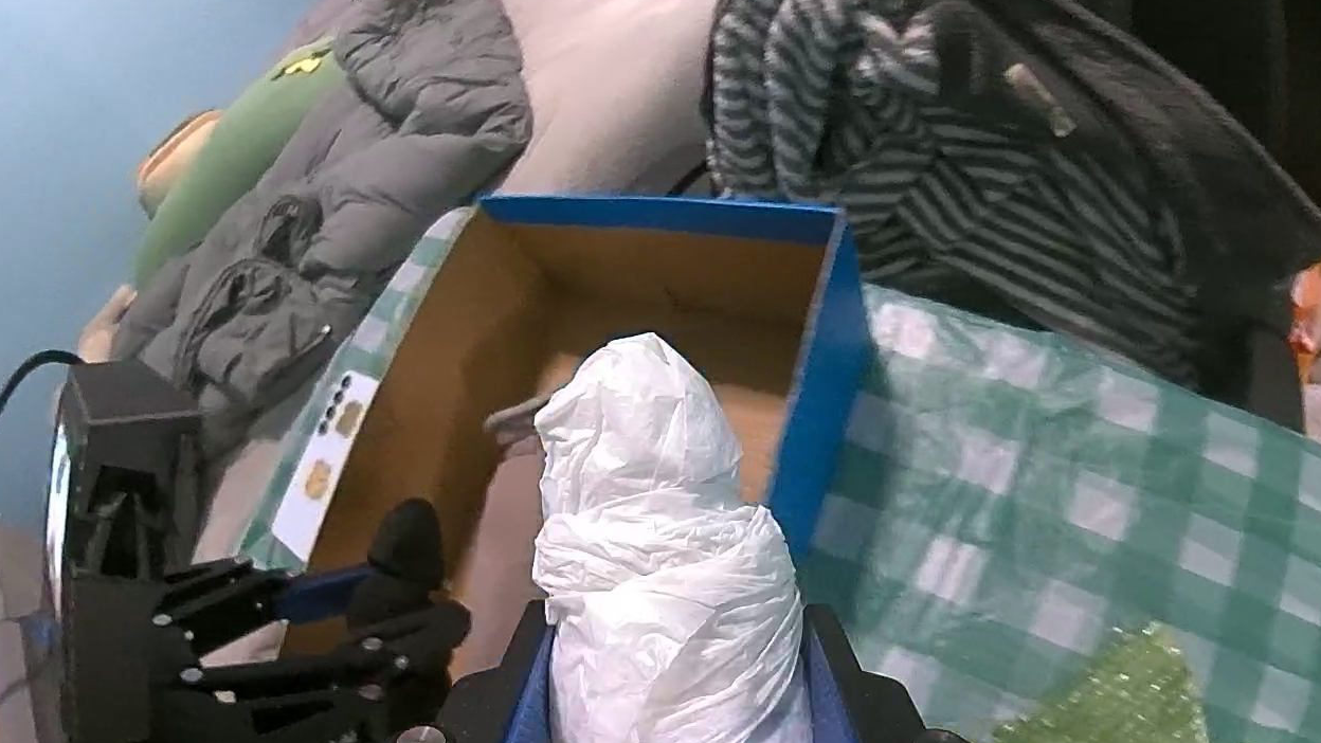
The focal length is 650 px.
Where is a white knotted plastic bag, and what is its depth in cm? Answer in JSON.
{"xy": [673, 597], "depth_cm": 10.4}
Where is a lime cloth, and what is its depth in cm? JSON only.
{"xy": [261, 120], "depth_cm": 111.6}
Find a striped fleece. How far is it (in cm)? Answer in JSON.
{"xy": [826, 72], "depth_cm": 41.1}
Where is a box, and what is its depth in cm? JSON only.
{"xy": [749, 291], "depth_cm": 35.4}
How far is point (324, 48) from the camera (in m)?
1.141
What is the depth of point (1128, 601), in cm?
26.2
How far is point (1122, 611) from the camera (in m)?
0.262
